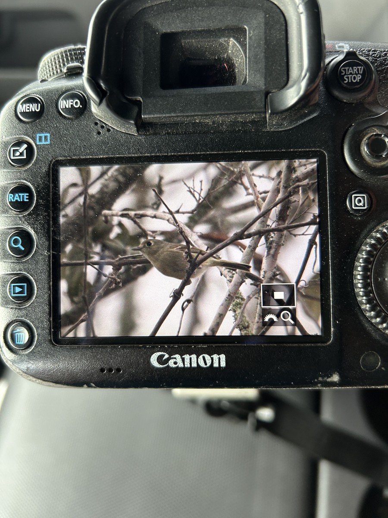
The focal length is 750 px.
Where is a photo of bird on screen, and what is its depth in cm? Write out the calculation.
Location: (189, 248)
Opposite edges: (61, 253), (320, 244)
Span in pixels = √((320 - 61)² + (253 - 244)²) = 259 px
Actual span ≈ 6.3 cm
Distance = focal length × actual span / span in pixels = 750 × 6.3 / 259 = 18.2 cm
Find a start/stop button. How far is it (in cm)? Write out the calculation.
Location: (350, 77)
Opposite edges: (342, 51), (358, 102)
Span in pixels = √((358 - 342)² + (102 - 51)²) = 53 px
Actual span ≈ 1.3 cm
Distance = focal length × actual span / span in pixels = 750 × 1.3 / 53 = 18.4 cm
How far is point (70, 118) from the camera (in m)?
0.19
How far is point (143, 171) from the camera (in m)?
0.18
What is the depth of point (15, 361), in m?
0.19
